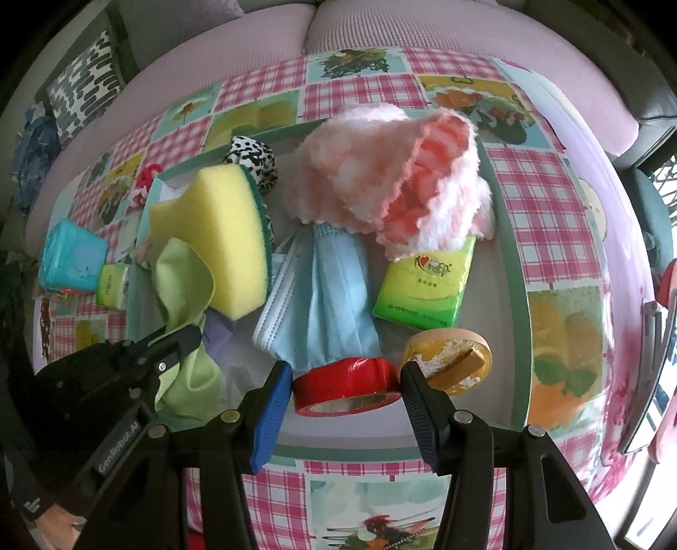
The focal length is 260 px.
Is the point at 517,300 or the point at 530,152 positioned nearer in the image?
the point at 517,300

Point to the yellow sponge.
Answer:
[220,237]

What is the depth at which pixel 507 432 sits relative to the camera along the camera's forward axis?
0.068 m

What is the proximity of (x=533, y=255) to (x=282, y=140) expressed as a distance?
212mm

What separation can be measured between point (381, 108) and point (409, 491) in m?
0.240

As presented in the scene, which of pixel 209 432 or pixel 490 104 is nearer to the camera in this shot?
pixel 209 432

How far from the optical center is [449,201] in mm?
93

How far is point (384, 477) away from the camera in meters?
0.144

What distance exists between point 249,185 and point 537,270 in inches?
7.46

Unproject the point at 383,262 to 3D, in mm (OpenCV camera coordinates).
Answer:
(24, -21, 153)

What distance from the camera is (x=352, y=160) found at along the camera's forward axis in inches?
4.11

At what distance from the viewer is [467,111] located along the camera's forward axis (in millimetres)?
179

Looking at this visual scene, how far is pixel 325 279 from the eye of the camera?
5.75 inches

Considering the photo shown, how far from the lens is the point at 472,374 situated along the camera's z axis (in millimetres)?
119

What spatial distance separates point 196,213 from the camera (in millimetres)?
104

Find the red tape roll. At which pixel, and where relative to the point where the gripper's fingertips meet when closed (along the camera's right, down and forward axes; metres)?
(344, 383), offset (-0.001, -0.001, -0.025)

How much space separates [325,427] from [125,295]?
223mm

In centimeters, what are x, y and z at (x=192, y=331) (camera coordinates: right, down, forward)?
(-9.4, 2.1, 14.2)

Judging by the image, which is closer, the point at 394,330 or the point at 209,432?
the point at 209,432
